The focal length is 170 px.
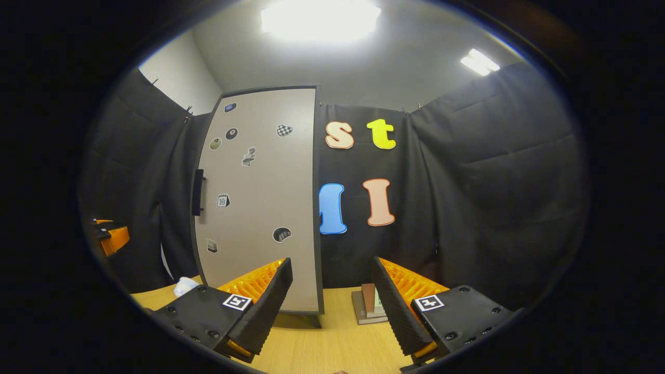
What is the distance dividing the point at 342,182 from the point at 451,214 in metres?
0.62

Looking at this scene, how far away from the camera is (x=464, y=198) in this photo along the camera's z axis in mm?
578

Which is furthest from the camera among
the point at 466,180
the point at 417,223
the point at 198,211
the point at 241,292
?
the point at 417,223

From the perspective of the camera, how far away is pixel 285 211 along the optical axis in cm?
38.7

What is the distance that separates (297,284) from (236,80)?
2688mm

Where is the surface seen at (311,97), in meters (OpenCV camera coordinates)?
(-0.068, -0.337, 0.446)

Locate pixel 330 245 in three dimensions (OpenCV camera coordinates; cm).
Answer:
(-1.5, 35.8, 90.8)

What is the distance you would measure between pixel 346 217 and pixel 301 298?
0.62m

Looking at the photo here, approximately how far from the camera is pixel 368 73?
1.62 meters

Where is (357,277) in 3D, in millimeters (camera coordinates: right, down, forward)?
(150, 606, 884)

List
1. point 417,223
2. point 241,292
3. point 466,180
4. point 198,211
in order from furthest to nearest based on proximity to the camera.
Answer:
point 417,223 → point 466,180 → point 198,211 → point 241,292

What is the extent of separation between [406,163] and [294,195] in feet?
2.61

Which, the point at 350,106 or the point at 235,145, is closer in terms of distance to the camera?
the point at 235,145

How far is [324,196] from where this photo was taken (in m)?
0.92

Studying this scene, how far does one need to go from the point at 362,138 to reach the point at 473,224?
2.774 ft

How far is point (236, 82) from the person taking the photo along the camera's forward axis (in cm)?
157.7

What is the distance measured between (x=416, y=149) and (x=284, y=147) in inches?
32.04

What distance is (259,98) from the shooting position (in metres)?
0.44

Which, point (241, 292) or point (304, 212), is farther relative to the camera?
point (304, 212)

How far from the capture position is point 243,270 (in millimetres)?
350

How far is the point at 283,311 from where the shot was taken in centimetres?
32.9

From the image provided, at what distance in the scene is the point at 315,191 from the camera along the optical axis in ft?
1.30
